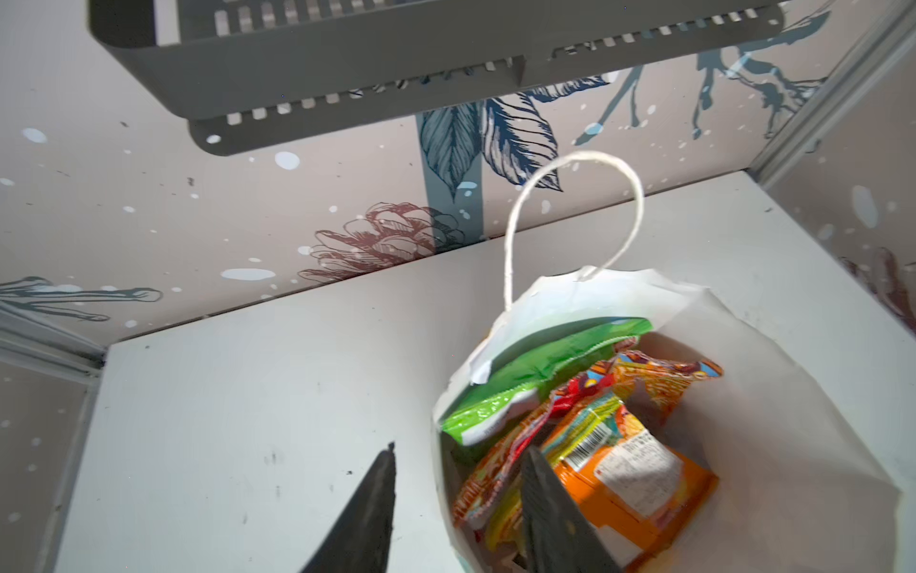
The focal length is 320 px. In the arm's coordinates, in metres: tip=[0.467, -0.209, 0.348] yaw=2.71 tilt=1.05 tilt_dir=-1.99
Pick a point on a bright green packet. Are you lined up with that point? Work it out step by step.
Bright green packet: at (520, 385)
Where the gripper would land if lowered straight down: (463, 486)
Offset right in the image ≈ 0.042 m
Offset up in the image ≈ 0.055 m
Image right, in the arm's axes = (cos(yaw), sin(yaw)) = (cos(2.71), sin(2.71)) = (-0.908, 0.418)
Image up, in the arm's axes = (-sin(yaw), cos(yaw)) = (-0.418, -0.908)
Move = offset right * image right + offset up * image up = 0.042 * (-0.908, 0.418) + 0.055 * (-0.418, -0.908) = (-0.061, -0.032) m
New position = tip + move = (0.467, -0.209) + (-0.061, -0.032) = (0.406, -0.241) m
Distance to move = sqrt((-0.061)^2 + (-0.032)^2) = 0.069 m
Lined up (within 0.02 m)? 0.069 >= 0.02, so no
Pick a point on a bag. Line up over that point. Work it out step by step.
Bag: at (799, 510)
Where the gripper would land if lowered straight down: (463, 486)
Offset right in the image ≈ 0.199 m
Offset up in the image ≈ -0.014 m
Image right, in the arm's axes = (cos(yaw), sin(yaw)) = (cos(2.71), sin(2.71)) = (-0.908, 0.418)
Image up, in the arm's axes = (-sin(yaw), cos(yaw)) = (-0.418, -0.908)
Move = offset right * image right + offset up * image up = 0.199 * (-0.908, 0.418) + (-0.014) * (-0.418, -0.908) = (-0.175, 0.096) m
New position = tip + move = (0.467, -0.209) + (-0.175, 0.096) = (0.292, -0.113) m
Distance to move = sqrt((-0.175)^2 + 0.096^2) = 0.200 m
Already lined up (within 0.02 m)? 0.200 >= 0.02, so no
